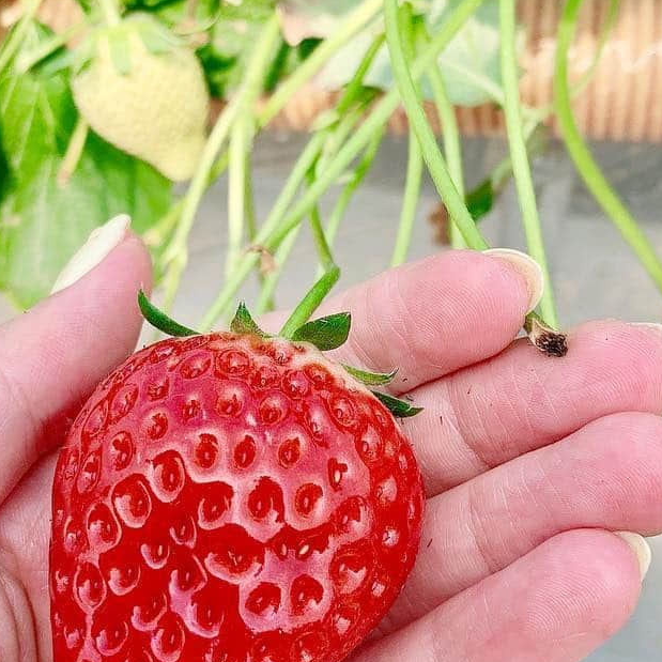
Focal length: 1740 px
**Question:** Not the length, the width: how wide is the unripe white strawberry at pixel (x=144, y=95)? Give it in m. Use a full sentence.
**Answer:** For the unripe white strawberry at pixel (x=144, y=95), the width is 0.029 m.

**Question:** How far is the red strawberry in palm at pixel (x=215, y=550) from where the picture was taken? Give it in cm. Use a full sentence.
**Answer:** Measured from the camera, the red strawberry in palm at pixel (x=215, y=550) is 22.7 cm away.

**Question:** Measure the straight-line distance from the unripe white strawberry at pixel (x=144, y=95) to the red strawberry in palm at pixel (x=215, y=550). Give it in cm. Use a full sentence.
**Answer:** The distance of the unripe white strawberry at pixel (x=144, y=95) from the red strawberry in palm at pixel (x=215, y=550) is about 9.1 cm.

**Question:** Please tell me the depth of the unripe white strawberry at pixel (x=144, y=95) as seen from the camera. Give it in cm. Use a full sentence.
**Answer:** The unripe white strawberry at pixel (x=144, y=95) lies at roughly 28.9 cm from the camera.

